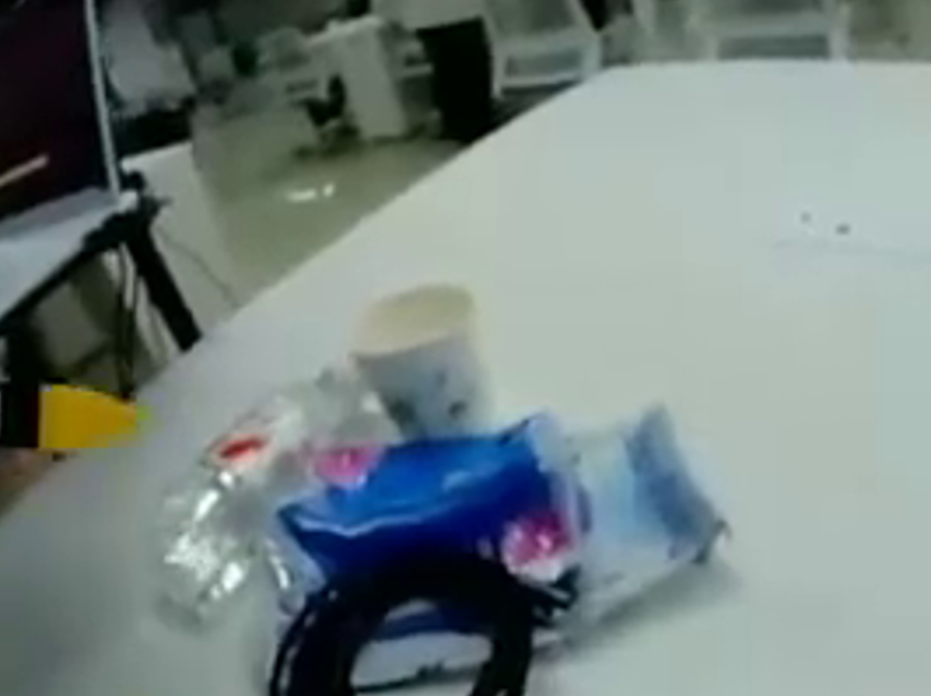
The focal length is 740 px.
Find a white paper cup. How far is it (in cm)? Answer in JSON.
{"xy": [414, 354], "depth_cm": 35.4}
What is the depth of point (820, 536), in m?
0.309
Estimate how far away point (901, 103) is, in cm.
77.6
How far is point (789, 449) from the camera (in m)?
0.357
